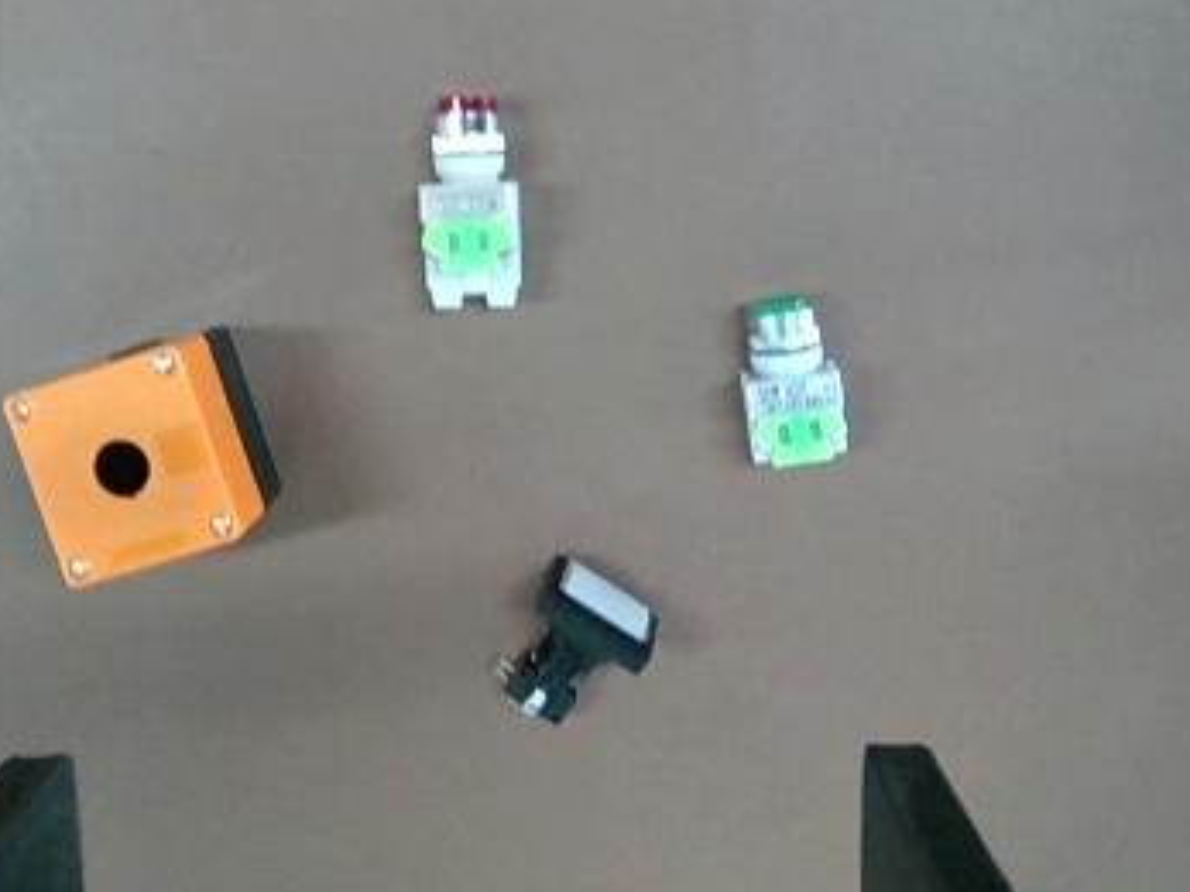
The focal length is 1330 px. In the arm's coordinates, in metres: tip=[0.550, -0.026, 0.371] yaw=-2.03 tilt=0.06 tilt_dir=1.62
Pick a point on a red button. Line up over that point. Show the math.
Red button: at (468, 214)
Going straight down, the gripper lands at: (586, 323)
Error right in the picture ≈ -0.044 m
Error up in the picture ≈ 0.046 m
Picture right, in the arm's axes = (cos(yaw), sin(yaw)) = (cos(-2.03), sin(-2.03)) = (-0.443, -0.896)
Picture up, in the arm's axes = (-sin(yaw), cos(yaw)) = (0.896, -0.443)
Move = error right × picture right + error up × picture up = -0.044 × (-0.443, -0.896) + 0.046 × (0.896, -0.443) = (0.061, 0.019) m
Target = tip + move = (0.550, -0.026) + (0.061, 0.019) = (0.611, -0.007) m
Length of the move = √(0.061² + 0.019²) = 0.064 m
Already lined up (within 0.02 m)? 0.064 ≥ 0.02, so no
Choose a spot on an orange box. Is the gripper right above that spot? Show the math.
Orange box: at (142, 454)
Going straight down, the gripper lands at: (586, 323)
Error right in the picture ≈ -0.166 m
Error up in the picture ≈ -0.041 m
Picture right, in the arm's axes = (cos(yaw), sin(yaw)) = (cos(-2.03), sin(-2.03)) = (-0.443, -0.896)
Picture up, in the arm's axes = (-sin(yaw), cos(yaw)) = (0.896, -0.443)
Move = error right × picture right + error up × picture up = -0.166 × (-0.443, -0.896) + (-0.041) × (0.896, -0.443) = (0.037, 0.167) m
Target = tip + move = (0.550, -0.026) + (0.037, 0.167) = (0.587, 0.141) m
Length of the move = √(0.037² + 0.167²) = 0.171 m
Lined up (within 0.02 m)? 0.171 ≥ 0.02, so no
